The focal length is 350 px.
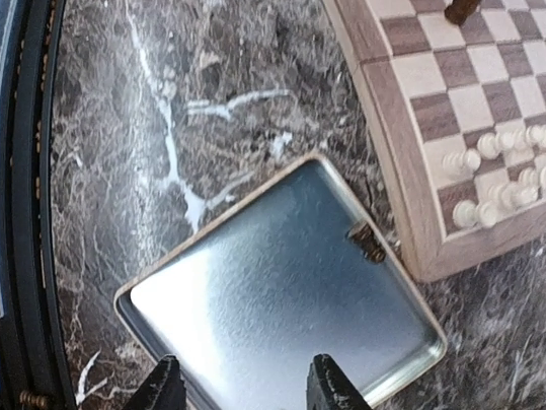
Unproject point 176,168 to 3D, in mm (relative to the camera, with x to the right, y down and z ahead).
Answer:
(-63, -24, 223)

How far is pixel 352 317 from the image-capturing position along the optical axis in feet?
0.724

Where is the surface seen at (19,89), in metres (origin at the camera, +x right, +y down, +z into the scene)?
(-0.207, -0.094, 0.221)

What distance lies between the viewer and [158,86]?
8.83 inches

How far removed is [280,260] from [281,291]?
0.021 meters

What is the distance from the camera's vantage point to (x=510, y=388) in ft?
0.731

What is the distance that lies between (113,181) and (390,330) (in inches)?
8.52

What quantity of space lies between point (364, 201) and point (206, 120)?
0.386 ft

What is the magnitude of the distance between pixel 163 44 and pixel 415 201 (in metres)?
0.203

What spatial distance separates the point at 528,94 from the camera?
204mm

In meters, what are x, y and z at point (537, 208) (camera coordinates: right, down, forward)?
(0.192, 0.004, 0.202)

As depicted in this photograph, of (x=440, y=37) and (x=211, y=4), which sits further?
(x=211, y=4)

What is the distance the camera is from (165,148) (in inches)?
8.78

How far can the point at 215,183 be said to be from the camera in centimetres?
22.3

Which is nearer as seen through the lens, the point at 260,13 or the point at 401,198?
the point at 401,198

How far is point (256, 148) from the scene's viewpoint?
22.4 cm

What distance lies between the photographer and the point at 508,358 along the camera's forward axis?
0.223 meters

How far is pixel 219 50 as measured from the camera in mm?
226

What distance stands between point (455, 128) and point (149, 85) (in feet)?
0.689

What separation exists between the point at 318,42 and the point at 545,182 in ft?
0.598
